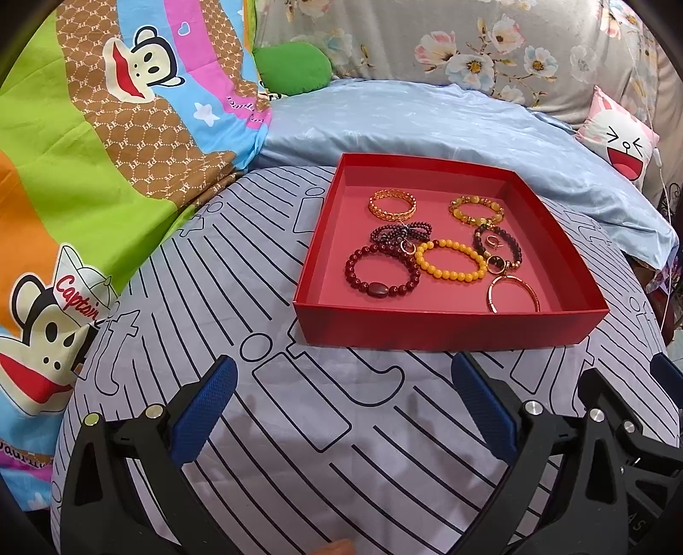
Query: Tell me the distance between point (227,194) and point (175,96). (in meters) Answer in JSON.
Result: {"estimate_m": 0.23}
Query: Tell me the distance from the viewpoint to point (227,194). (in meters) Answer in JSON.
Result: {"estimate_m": 0.35}
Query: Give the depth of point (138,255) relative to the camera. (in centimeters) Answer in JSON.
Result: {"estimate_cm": 26}
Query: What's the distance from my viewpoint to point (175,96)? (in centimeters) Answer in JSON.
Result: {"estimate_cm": 31}
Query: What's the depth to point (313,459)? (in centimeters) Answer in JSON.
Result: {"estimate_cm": 13}
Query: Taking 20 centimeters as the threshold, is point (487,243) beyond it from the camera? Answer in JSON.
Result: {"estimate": true}
